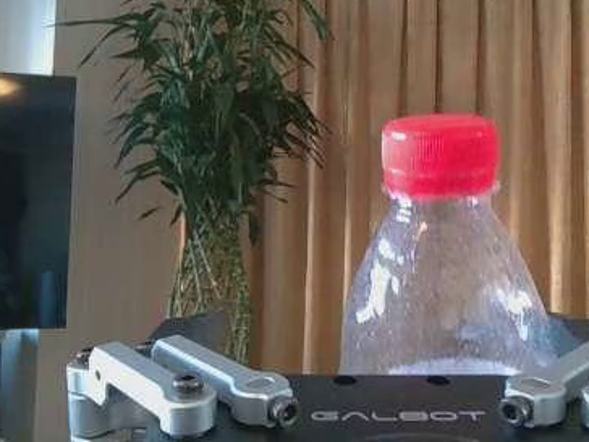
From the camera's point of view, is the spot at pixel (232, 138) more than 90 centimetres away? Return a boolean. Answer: true
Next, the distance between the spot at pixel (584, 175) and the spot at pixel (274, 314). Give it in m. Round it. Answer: about 1.48 metres
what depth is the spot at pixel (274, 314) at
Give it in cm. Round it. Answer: about 294 centimetres
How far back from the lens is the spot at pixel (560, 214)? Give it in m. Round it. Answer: about 2.20 metres
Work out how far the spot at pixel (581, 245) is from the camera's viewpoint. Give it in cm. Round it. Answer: about 217 centimetres
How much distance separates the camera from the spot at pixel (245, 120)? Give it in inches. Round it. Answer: about 84 inches
